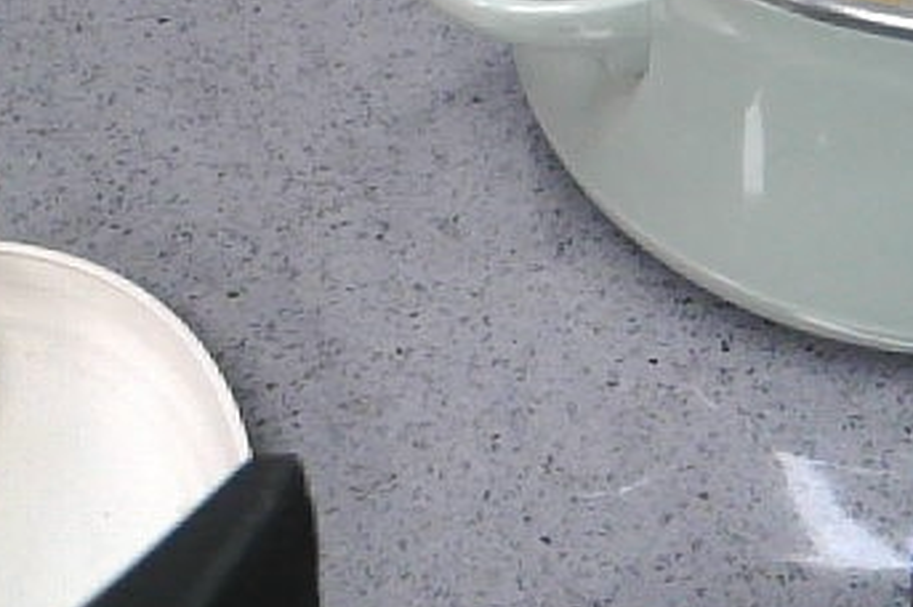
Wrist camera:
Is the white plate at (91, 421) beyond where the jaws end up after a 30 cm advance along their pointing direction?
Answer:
No.
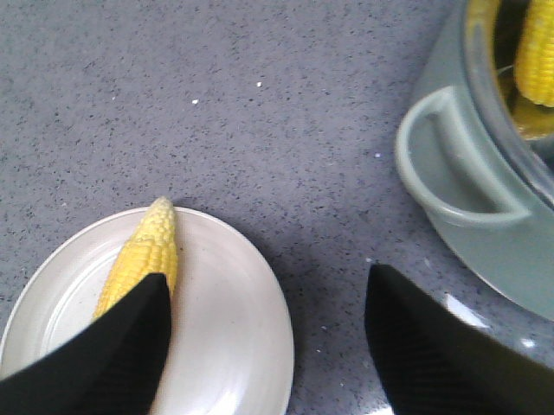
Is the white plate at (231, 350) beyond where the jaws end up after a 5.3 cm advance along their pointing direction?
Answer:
Yes.
